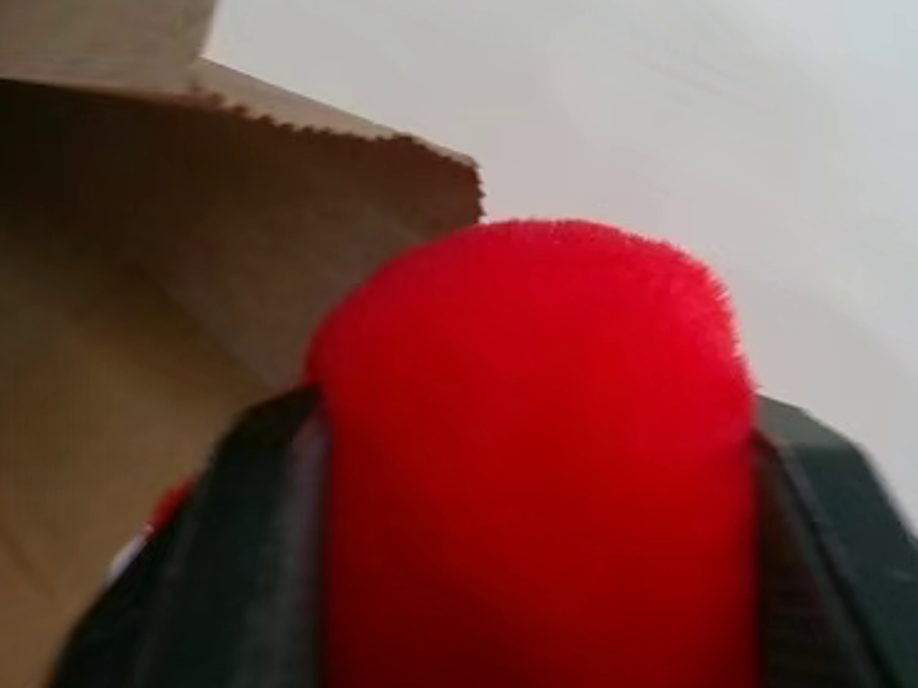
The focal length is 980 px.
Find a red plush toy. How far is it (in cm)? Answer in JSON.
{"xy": [537, 391], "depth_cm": 7.3}
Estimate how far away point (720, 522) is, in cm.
7.1
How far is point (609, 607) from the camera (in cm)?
6.9
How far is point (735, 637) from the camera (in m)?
0.071
